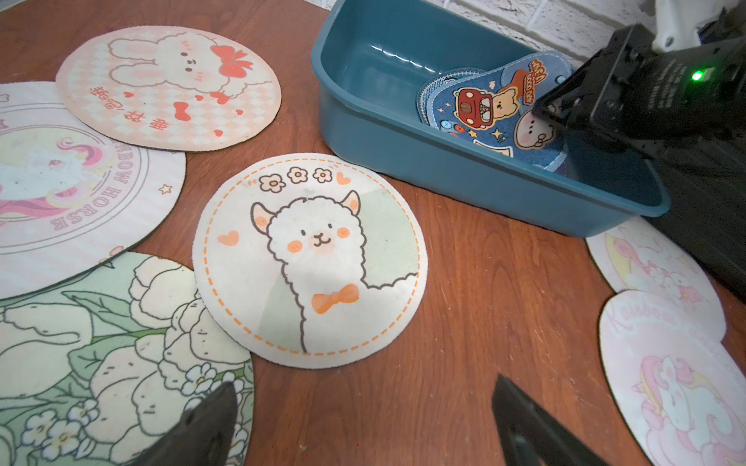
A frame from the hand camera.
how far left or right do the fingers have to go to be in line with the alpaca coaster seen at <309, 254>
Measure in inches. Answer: My estimate is 1.7in to the left.
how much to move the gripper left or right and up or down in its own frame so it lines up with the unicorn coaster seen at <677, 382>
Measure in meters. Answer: Move the gripper 0.277m to the right and 0.124m down.
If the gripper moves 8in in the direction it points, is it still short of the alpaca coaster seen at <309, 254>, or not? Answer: Nope
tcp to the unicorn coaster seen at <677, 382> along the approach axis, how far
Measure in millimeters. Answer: About 91mm, forward only.
